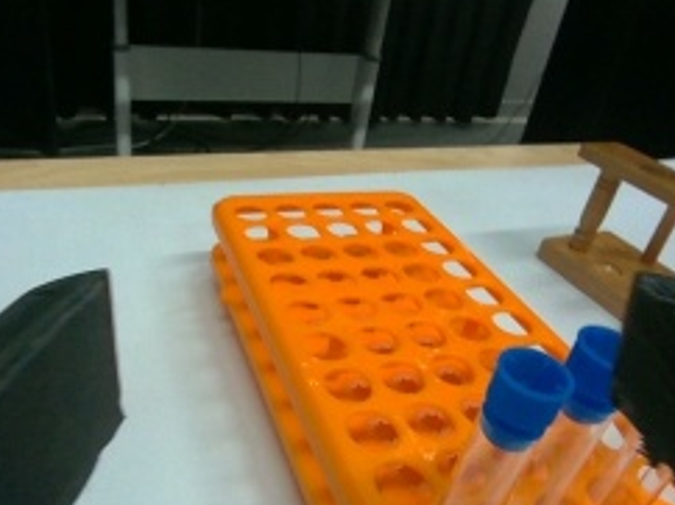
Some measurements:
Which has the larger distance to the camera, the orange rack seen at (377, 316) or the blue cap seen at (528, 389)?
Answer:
the orange rack
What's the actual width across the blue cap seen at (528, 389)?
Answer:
1.4 cm
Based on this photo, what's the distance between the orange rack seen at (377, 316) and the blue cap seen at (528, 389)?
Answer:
13.0 cm
